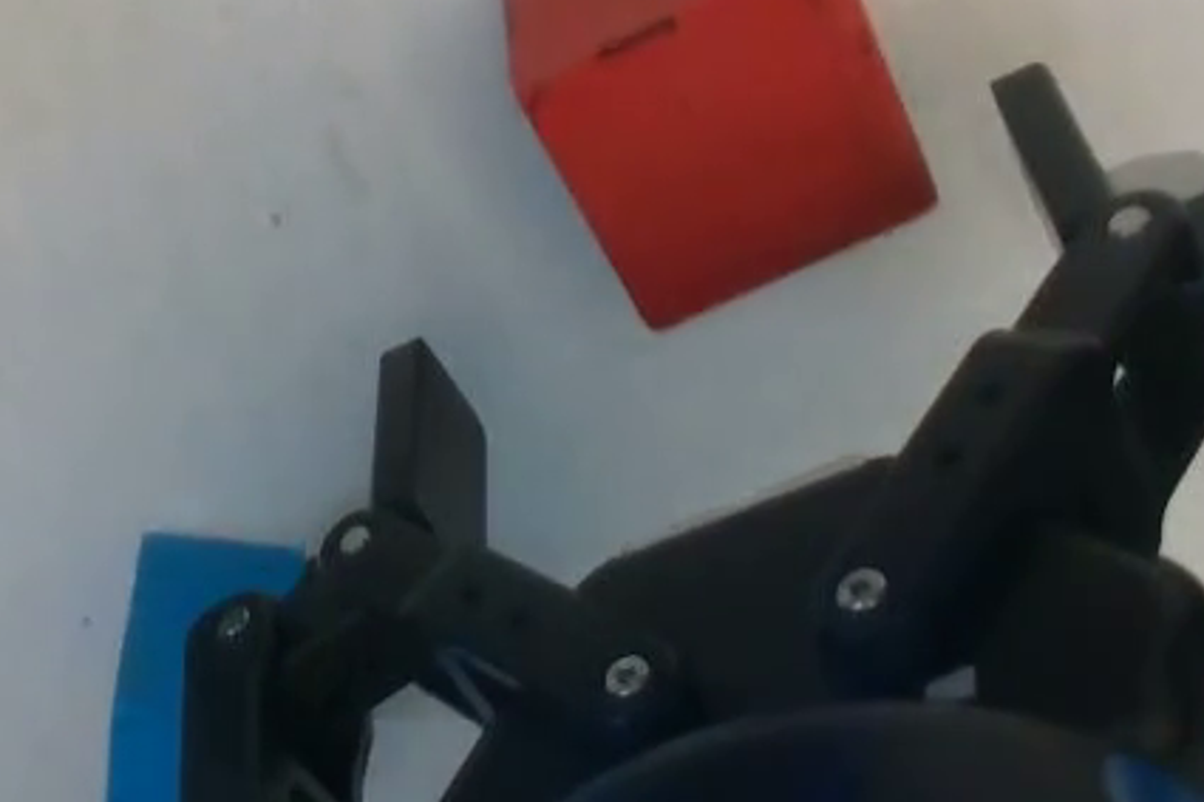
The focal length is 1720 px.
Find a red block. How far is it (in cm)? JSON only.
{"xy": [706, 92], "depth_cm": 24.5}
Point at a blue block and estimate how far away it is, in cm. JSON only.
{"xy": [188, 576], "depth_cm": 35.7}
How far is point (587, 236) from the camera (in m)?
0.32
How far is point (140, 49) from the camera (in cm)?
29.2
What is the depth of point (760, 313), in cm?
33.1
